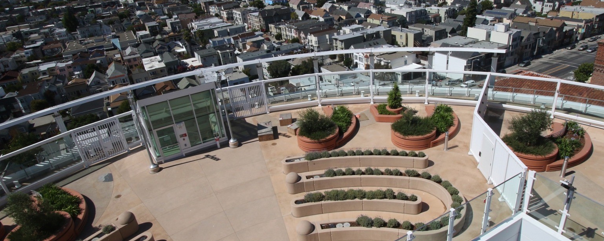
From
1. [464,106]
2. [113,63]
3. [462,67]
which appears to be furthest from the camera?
[113,63]

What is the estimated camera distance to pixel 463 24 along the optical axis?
7498 centimetres

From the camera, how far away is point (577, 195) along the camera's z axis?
5512 mm

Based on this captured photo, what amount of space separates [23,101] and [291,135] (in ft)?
227

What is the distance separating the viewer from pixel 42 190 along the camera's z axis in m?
9.32

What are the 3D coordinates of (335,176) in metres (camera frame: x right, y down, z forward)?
(0.88, 1.47, 9.44)

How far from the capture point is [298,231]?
7694 millimetres

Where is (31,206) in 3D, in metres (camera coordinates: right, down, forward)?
(-5.52, 1.77, 7.65)

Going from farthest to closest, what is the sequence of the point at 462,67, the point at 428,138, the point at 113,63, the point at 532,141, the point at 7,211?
1. the point at 113,63
2. the point at 462,67
3. the point at 428,138
4. the point at 532,141
5. the point at 7,211

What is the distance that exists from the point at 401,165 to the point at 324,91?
519 cm

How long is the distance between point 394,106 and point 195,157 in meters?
6.66

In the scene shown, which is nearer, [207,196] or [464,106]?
[207,196]

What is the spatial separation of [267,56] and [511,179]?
62.8 metres

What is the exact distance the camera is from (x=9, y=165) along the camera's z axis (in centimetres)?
994

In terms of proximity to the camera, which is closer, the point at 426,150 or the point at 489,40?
the point at 426,150

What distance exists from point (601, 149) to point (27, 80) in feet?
293

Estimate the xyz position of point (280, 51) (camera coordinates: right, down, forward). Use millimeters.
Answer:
(-3977, -13088, 69388)

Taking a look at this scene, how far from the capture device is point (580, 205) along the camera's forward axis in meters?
5.51

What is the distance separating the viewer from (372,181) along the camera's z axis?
919 centimetres

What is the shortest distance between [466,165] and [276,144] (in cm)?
566

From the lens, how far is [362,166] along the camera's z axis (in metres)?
9.88

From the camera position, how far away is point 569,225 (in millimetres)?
5681

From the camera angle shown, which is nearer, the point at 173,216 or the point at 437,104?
the point at 173,216
